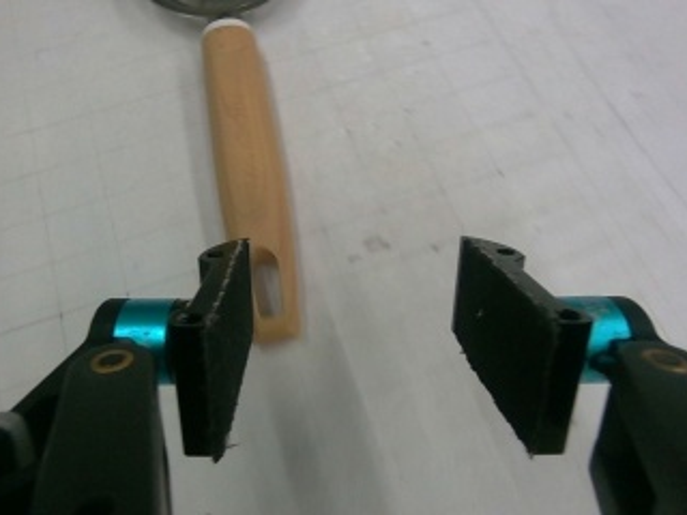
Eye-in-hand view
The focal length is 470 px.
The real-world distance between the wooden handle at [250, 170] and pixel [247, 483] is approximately 10 centimeters.
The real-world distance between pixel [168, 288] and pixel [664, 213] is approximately 18 centimeters.
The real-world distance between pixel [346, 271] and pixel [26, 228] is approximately 12 centimeters.
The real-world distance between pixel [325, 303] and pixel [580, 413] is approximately 8 centimeters.
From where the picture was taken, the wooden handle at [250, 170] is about 16 centimeters away.
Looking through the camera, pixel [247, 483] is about 14 centimeters away.
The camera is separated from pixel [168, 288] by 16 centimeters.
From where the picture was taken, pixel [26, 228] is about 16 centimeters away.
